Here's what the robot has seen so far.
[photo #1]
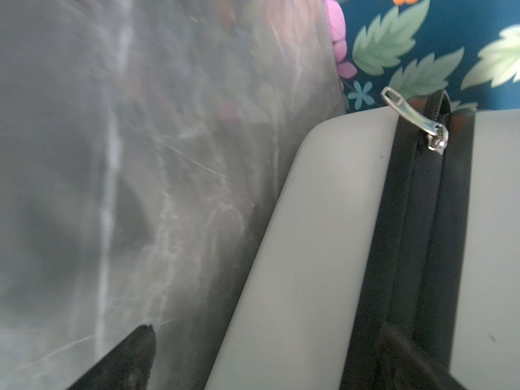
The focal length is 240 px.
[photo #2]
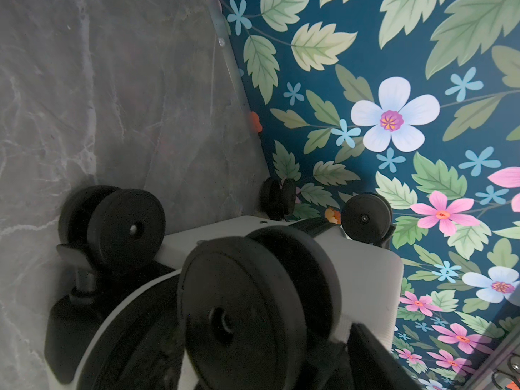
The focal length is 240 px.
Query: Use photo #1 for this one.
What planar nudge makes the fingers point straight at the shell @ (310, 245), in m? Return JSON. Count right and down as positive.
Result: {"right_m": 0.025, "down_m": -0.004}
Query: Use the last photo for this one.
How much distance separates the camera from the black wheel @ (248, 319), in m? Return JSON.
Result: {"value_m": 0.079}
